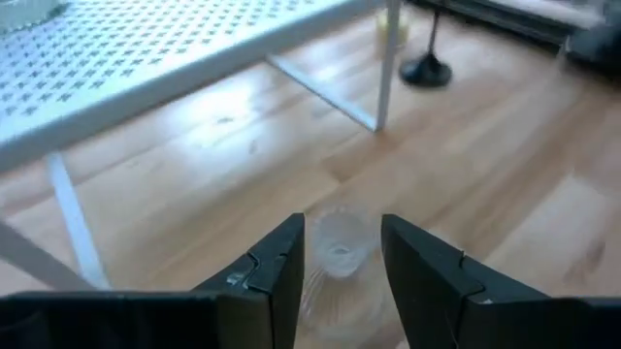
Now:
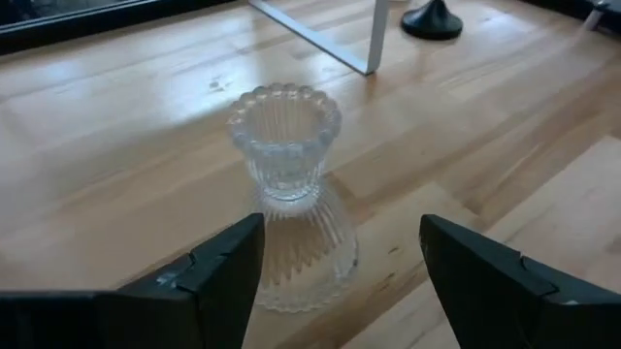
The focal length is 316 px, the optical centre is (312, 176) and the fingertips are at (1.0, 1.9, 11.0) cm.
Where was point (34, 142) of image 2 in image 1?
[121, 218]
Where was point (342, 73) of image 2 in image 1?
[354, 131]
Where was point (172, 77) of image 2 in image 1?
[217, 144]
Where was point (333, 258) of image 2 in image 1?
[366, 301]
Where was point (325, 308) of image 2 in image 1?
[364, 338]
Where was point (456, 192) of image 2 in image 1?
[454, 235]
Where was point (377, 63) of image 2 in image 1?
[384, 120]
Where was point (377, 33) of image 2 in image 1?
[384, 92]
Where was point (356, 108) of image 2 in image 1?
[369, 165]
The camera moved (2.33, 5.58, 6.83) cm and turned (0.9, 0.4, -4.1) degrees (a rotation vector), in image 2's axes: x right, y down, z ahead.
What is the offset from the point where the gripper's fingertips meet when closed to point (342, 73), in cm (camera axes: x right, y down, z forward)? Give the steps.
Match in image 1: (354, 131)
Lens distortion: small
With the camera's turn undone = (354, 131) rotated by (-0.9, -0.4, 4.1) degrees = (355, 139)
Shift in y = 139 - 73 = 66 px
Pixels from centre = 139 - 176 = -37 px
Depth = (focal length * move down - pixels from centre * move ahead) / shift = (316 * 5.58 - (-37) * 6.83) / 66 = (1763.28 - (-252.71)) / 66 = 2015.99 / 66 = 30.5 cm
Right of the camera: about 2.8 cm
Down from the camera: about -10.1 cm
From the fingertips = (right, down, depth) - fingertips = (2.8, -10.1, 30.5) - (1.0, 1.9, 11.0) = (1.8, -12.0, 19.5) cm
Between the fingers? no
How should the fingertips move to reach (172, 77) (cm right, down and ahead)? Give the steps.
Match in image 1: (217, 144)
Lens distortion: small
With the camera's turn undone = (217, 144) rotated by (-0.9, -0.4, 4.1) degrees = (217, 142)
Shift in y = 142 - 77 = 65 px
Pixels from centre = 142 - 176 = -34 px
Depth = (focal length * move down - pixels from centre * move ahead) / shift = (316 * 5.58 - (-34) * 6.83) / 65 = (1763.28 - (-232.22)) / 65 = 1995.5 / 65 = 30.7 cm
Right of the camera: about -13.8 cm
Down from the camera: about -9.8 cm
From the fingertips = (right, down, depth) - fingertips = (-13.8, -9.8, 30.7) - (1.0, 1.9, 11.0) = (-14.8, -11.7, 19.7) cm
Between the fingers? no
